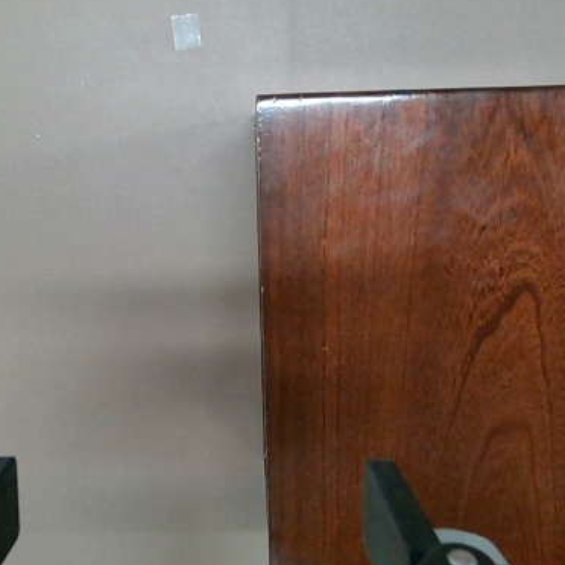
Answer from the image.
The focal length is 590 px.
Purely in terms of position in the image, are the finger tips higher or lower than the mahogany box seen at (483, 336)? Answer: lower
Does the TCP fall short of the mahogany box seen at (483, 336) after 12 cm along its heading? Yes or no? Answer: yes
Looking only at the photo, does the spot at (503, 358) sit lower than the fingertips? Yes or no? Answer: no
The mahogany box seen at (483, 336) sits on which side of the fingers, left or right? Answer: right
